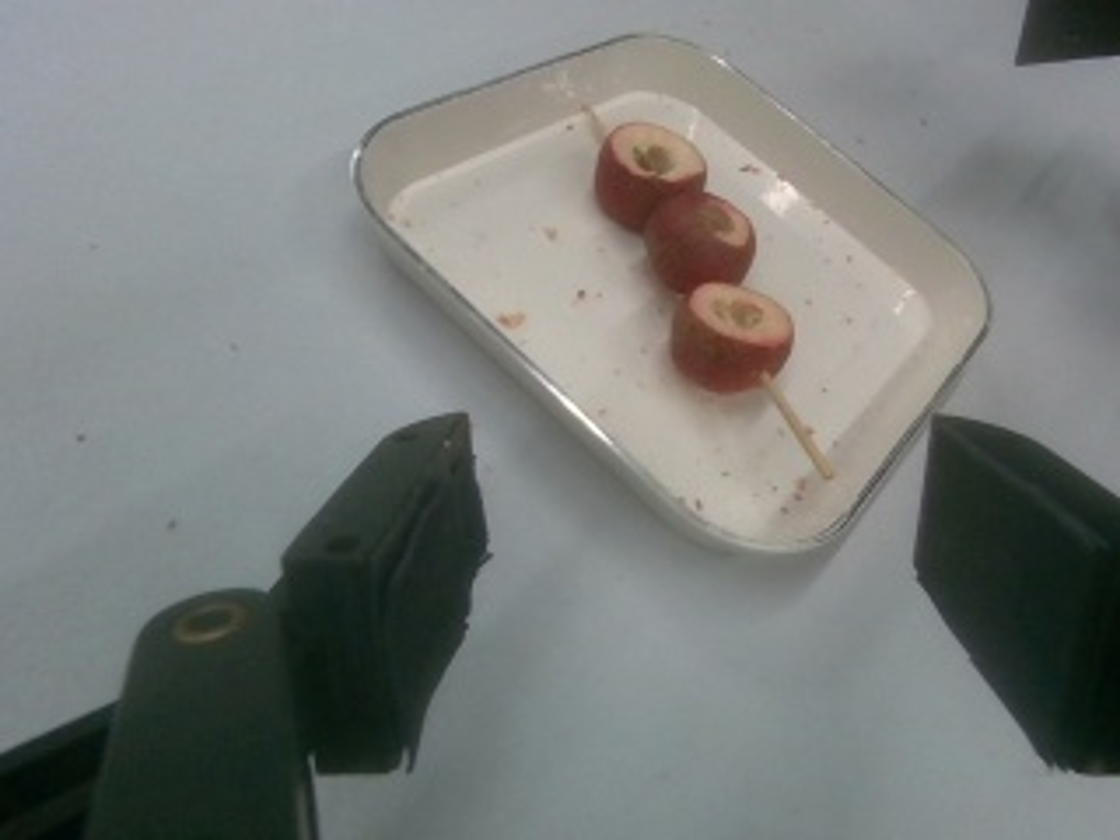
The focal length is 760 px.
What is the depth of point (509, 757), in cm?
13.9
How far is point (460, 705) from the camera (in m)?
0.14
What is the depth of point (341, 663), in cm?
6.6
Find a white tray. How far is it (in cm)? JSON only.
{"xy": [495, 232], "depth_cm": 20.5}
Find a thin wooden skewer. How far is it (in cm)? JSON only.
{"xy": [768, 383], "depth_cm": 19.3}
